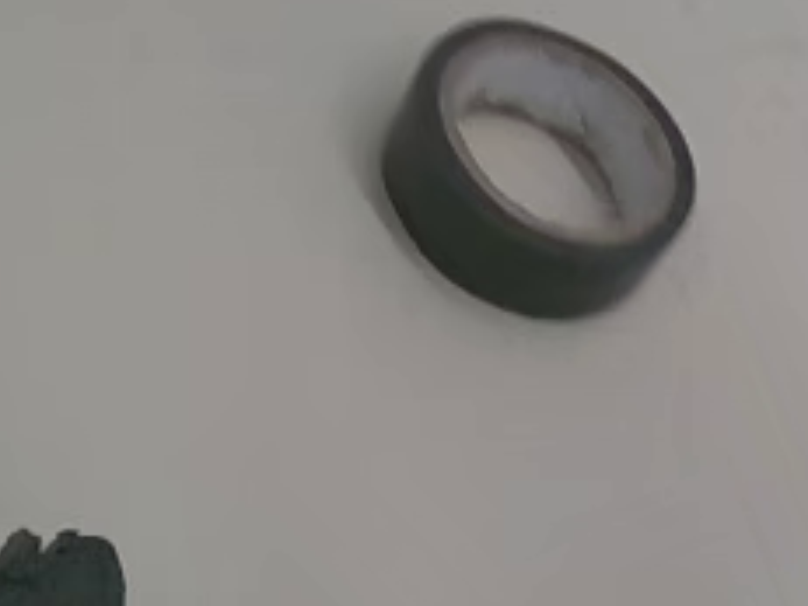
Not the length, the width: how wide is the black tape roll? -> 48 mm
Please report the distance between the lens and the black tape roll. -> 237 mm
